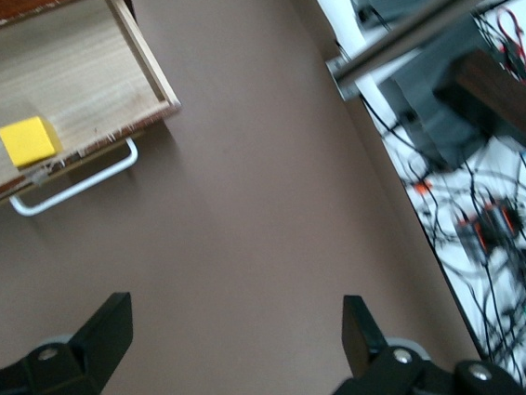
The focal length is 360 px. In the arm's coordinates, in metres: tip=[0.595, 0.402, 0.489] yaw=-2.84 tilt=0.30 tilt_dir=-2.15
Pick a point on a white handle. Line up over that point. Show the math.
White handle: at (21, 208)
Where the gripper would land: (191, 228)
Offset right in the image ~ -0.218 m
Offset up in the image ~ 0.042 m
Image right, in the arm's axes = (cos(yaw), sin(yaw)) = (cos(-2.84), sin(-2.84)) = (-0.955, -0.297)
Image up, in the arm's axes = (-sin(yaw), cos(yaw)) = (0.297, -0.955)
Move = offset right * image right + offset up * image up = -0.218 * (-0.955, -0.297) + 0.042 * (0.297, -0.955) = (0.221, 0.025) m
Target = tip + move = (0.595, 0.402) + (0.221, 0.025) = (0.816, 0.427) m
Length of the move = sqrt(0.221**2 + 0.025**2) = 0.222 m
Lined up before the move (within 0.02 m)? 0.222 >= 0.02, so no
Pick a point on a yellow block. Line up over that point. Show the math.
Yellow block: at (32, 141)
Where the gripper would land: (191, 228)
Offset right in the image ~ -0.198 m
Offset up in the image ~ 0.122 m
Image right, in the arm's axes = (cos(yaw), sin(yaw)) = (cos(-2.84), sin(-2.84)) = (-0.955, -0.297)
Image up, in the arm's axes = (-sin(yaw), cos(yaw)) = (0.297, -0.955)
Move = offset right * image right + offset up * image up = -0.198 * (-0.955, -0.297) + 0.122 * (0.297, -0.955) = (0.225, -0.058) m
Target = tip + move = (0.595, 0.402) + (0.225, -0.058) = (0.820, 0.344) m
Length of the move = sqrt(0.225**2 + (-0.058)**2) = 0.232 m
Lined up before the move (within 0.02 m)? 0.232 >= 0.02, so no
